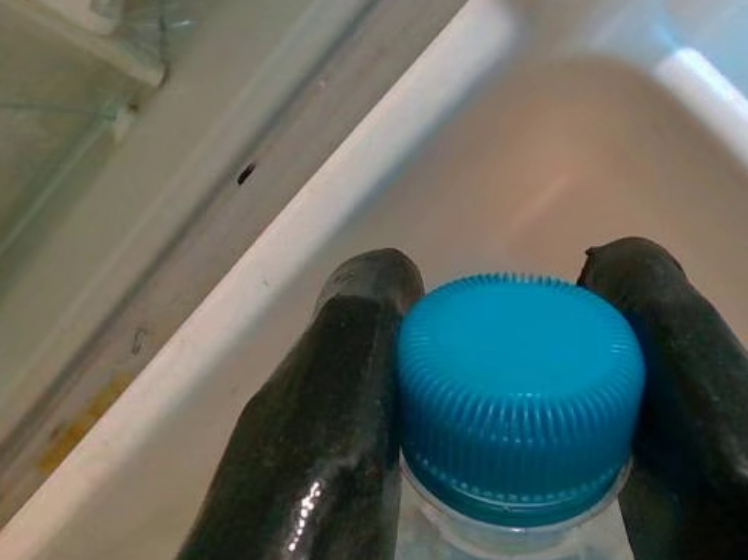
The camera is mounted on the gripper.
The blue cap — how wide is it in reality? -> 2.6 cm
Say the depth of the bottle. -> 6.6 cm
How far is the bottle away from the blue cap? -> 1.1 cm
